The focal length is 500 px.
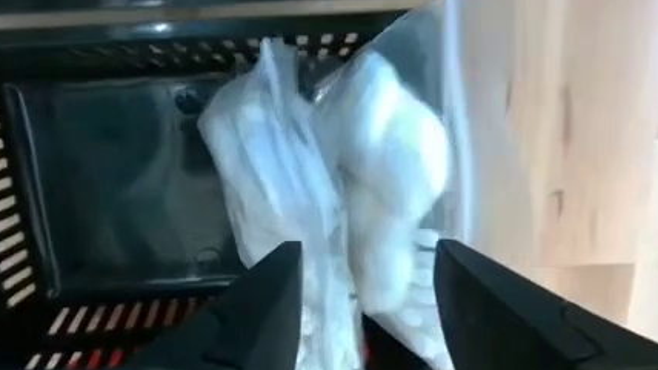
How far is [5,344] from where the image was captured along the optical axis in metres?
0.168

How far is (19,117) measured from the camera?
0.179 m

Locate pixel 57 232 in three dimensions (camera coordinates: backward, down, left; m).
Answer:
(-0.192, 0.018, 0.104)

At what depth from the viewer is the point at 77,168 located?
0.611 feet

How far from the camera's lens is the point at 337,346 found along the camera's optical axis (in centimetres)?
12.7

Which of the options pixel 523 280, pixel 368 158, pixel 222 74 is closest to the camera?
pixel 523 280

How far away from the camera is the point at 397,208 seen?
0.391 ft

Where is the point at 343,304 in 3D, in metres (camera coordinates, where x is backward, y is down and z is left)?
(-0.126, 0.030, -0.004)

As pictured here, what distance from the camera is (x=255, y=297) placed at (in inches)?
3.08

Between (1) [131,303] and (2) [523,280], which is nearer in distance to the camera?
(2) [523,280]

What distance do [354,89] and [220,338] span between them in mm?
74

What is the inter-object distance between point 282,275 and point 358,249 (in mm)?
41

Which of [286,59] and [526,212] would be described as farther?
[526,212]

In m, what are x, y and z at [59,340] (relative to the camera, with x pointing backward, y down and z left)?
(-0.177, 0.055, 0.096)

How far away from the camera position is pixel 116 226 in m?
0.193

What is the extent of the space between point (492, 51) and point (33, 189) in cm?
17.8

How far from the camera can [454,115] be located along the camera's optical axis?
0.121m

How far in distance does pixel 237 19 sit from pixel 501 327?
0.316ft

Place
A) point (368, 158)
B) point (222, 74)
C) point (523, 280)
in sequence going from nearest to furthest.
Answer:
point (523, 280)
point (368, 158)
point (222, 74)

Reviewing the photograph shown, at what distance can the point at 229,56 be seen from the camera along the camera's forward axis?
15.8 centimetres

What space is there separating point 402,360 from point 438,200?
2.48 inches
